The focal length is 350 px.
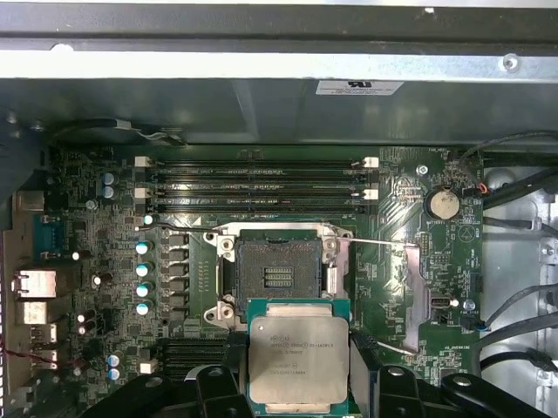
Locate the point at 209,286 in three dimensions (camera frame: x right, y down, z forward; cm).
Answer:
(-4.7, 5.1, 24.2)

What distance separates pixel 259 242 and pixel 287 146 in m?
0.069

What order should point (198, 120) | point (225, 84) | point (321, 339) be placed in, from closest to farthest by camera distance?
point (225, 84)
point (321, 339)
point (198, 120)

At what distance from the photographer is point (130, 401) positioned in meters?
0.096

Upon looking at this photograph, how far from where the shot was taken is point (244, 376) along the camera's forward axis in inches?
5.41

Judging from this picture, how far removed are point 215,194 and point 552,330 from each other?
27.2 centimetres

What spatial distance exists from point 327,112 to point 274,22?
81 mm

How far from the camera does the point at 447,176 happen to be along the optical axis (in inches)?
9.50

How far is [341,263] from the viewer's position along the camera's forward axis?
9.07 inches

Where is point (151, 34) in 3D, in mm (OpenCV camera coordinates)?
(-32, -46, 88)

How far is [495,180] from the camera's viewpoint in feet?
0.842

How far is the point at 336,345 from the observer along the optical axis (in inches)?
5.90

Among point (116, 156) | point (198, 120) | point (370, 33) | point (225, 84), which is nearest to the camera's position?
point (370, 33)

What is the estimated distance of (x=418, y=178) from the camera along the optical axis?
241mm

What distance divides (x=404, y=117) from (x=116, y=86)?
0.432 feet

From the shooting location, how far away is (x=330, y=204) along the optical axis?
239mm

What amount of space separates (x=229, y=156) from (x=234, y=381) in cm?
16.4

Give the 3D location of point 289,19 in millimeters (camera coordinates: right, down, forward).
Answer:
(3, -50, 87)

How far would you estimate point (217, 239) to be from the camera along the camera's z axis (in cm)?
23.7

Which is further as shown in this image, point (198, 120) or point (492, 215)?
point (492, 215)

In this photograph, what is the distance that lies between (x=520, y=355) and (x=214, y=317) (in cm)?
22.4

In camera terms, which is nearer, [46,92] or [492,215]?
[46,92]

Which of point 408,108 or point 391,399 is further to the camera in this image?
point 408,108
